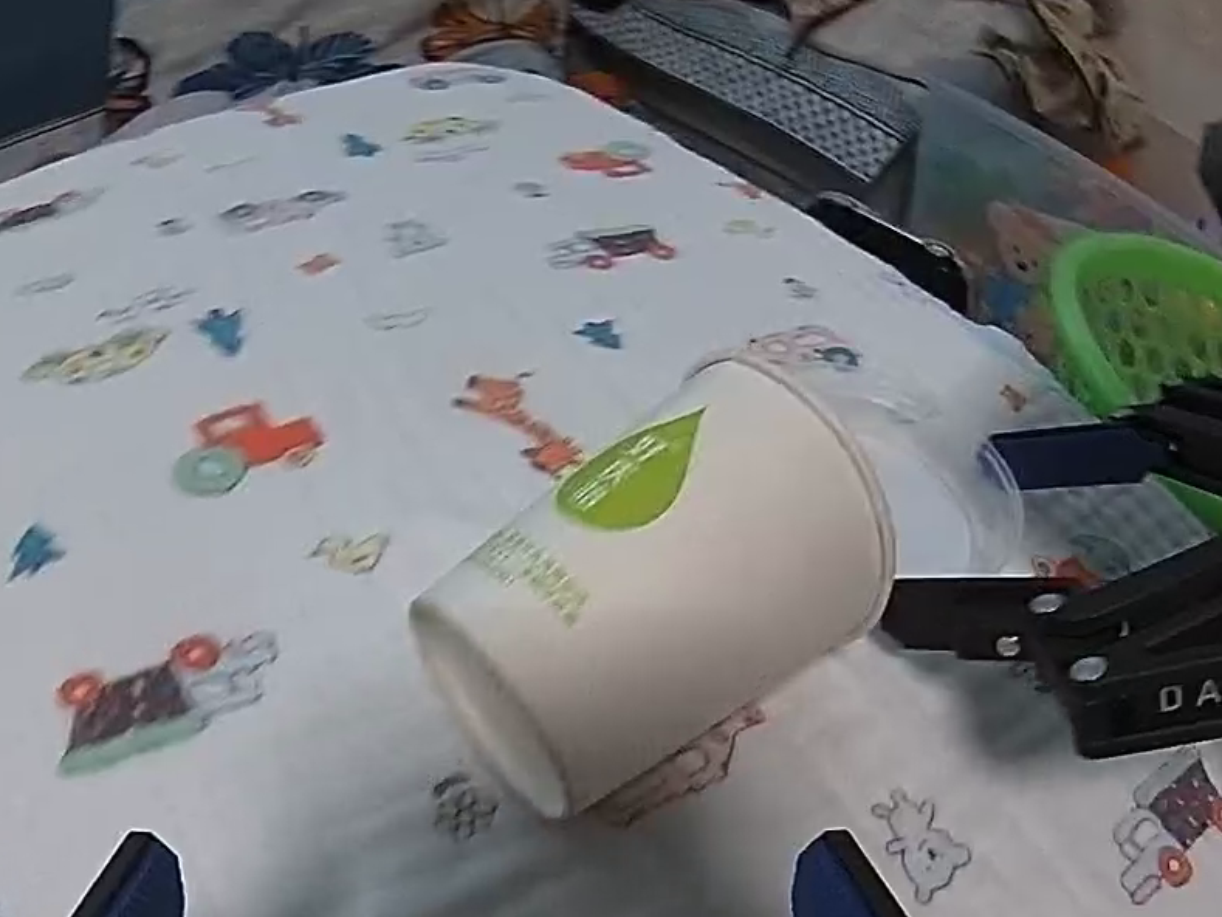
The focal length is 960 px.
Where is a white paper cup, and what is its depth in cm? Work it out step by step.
Pixel: (719, 544)
Edge pixels: (573, 472), (746, 702)
Span in the image = √((746 - 573)² + (702 - 472)²) = 288 px
True span ≈ 5.5 cm
Distance from the camera = focal length × true span / span in the image = 960 × 5.5 / 288 = 18.3 cm
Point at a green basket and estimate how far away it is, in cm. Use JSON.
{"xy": [1149, 313], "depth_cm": 41.0}
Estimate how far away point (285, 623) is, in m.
0.233
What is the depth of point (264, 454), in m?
0.272
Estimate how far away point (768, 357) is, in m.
0.314
